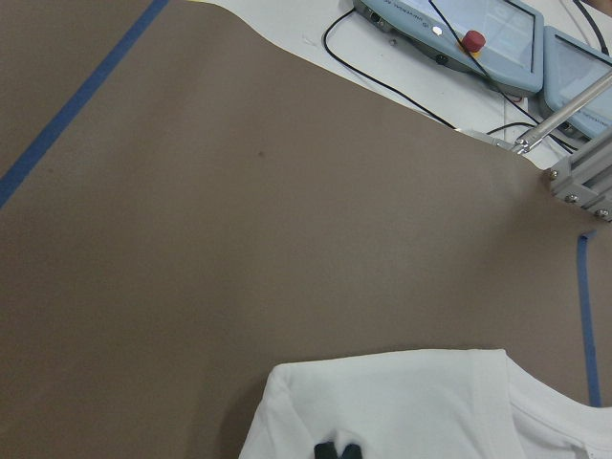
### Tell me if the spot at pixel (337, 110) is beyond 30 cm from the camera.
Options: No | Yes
Yes

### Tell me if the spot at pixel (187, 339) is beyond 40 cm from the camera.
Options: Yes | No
No

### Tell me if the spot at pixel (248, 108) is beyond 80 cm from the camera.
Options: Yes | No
No

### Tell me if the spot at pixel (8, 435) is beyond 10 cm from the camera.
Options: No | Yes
Yes

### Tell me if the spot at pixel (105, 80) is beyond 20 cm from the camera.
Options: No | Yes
Yes

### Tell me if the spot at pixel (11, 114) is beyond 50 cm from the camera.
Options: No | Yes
No

